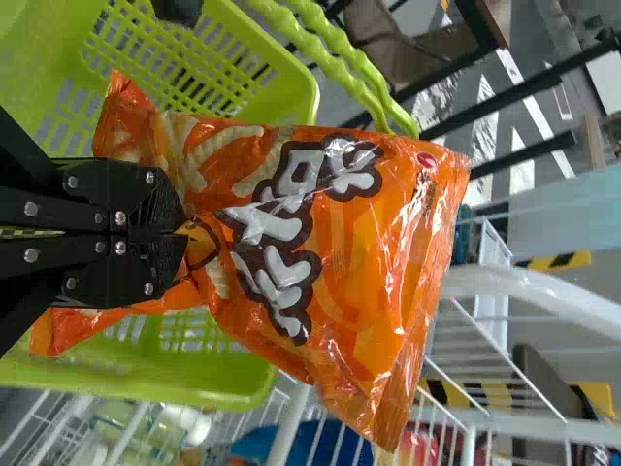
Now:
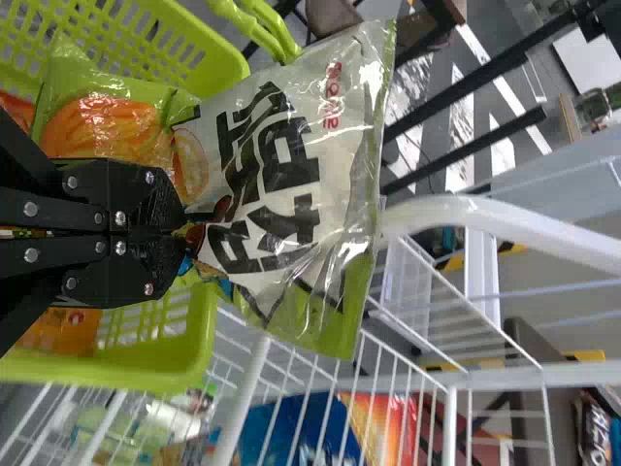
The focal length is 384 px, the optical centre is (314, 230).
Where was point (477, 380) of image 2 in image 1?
[499, 423]
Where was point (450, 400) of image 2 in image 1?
[469, 439]
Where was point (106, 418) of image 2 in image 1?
[131, 424]
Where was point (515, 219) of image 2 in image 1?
[573, 299]
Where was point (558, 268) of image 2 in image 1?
hidden
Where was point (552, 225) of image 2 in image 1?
[608, 308]
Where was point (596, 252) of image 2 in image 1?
out of view
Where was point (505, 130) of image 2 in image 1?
[530, 152]
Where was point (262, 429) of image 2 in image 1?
hidden
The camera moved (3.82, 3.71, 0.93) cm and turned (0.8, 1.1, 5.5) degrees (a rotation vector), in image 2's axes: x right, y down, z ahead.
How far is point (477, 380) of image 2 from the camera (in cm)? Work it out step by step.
Same point in image 1: (499, 423)
Lens distortion: small
With the camera's turn undone = (499, 423) rotated by (-0.8, -1.1, -5.5) degrees = (509, 410)
Disparity in x = 509 - 477 = 32 px
Pixels from centre = 509 - 314 = 195 px
Depth = (focal length * move right - pixels from centre * move ahead) / disparity = (384 * 3.82 - 195 * 0.93) / 32 = (1466.88 - 181.35) / 32 = 1285.53 / 32 = 40.2 cm
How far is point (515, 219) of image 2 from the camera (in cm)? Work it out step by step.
Same point in image 1: (573, 299)
Lens distortion: small
With the camera's turn undone = (573, 299) rotated by (-0.8, -1.1, -5.5) degrees = (569, 279)
Disparity in y = 279 - 219 = 60 px
Pixels from centre = 279 - 230 = 49 px
Depth = (focal length * move down - pixels from centre * move ahead) / disparity = (384 * 3.71 - 49 * 0.93) / 60 = (1424.64 - 45.57) / 60 = 1379.07 / 60 = 23.0 cm
